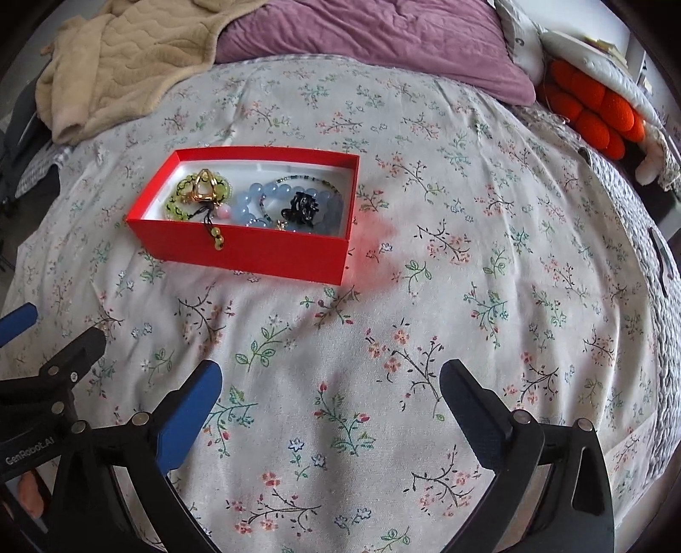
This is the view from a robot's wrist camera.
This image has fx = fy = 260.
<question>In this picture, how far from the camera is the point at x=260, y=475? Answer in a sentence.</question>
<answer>The estimated depth of the point at x=260, y=475 from the camera is 5.5 inches.</answer>
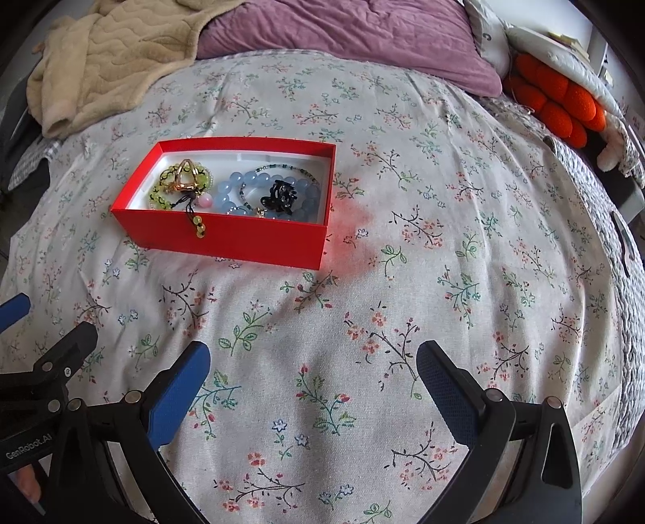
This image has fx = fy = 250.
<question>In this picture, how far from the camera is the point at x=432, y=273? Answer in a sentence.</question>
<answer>The estimated depth of the point at x=432, y=273 from the camera is 8.1 inches.</answer>
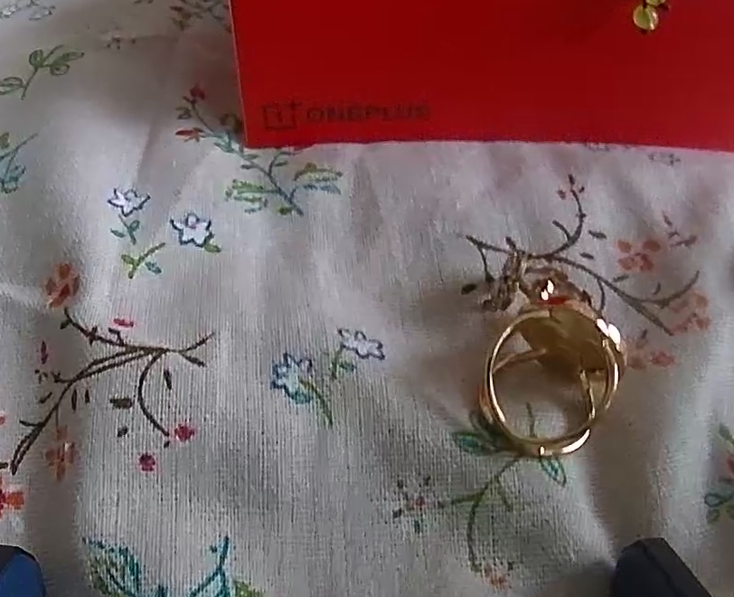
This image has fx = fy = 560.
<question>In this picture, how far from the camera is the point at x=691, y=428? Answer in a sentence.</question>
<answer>The estimated depth of the point at x=691, y=428 from the camera is 4.3 inches.</answer>
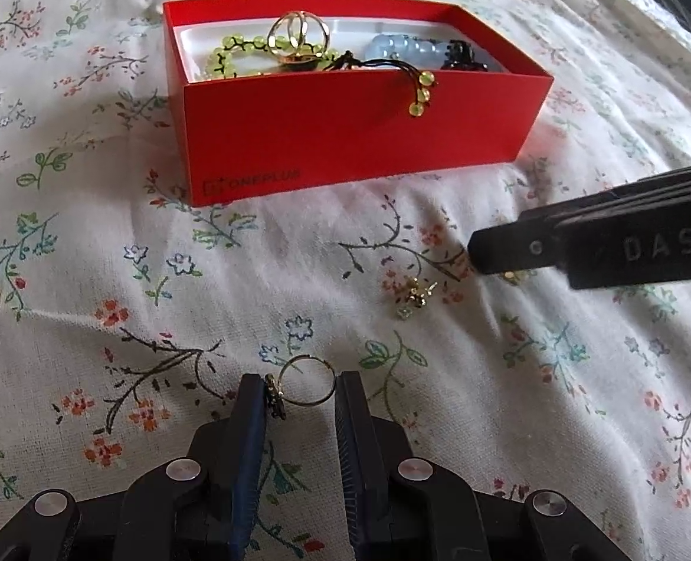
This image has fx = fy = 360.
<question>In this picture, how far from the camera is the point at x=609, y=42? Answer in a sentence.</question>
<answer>The estimated depth of the point at x=609, y=42 from the camera is 15.3 inches.</answer>
